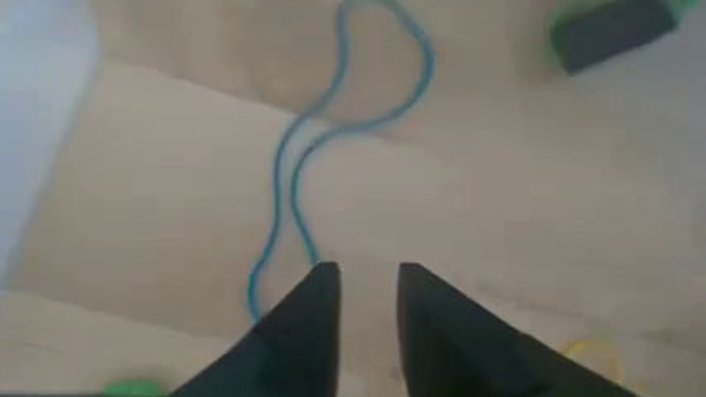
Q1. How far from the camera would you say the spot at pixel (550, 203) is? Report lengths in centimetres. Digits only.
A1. 22.8

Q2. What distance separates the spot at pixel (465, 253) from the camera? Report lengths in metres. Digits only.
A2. 0.221

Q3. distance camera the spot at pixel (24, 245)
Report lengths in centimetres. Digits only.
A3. 18.5

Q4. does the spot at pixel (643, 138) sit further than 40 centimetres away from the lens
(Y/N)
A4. N.

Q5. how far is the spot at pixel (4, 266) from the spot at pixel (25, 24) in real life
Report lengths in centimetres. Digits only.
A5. 8.6

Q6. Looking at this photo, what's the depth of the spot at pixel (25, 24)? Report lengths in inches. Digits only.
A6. 7.1

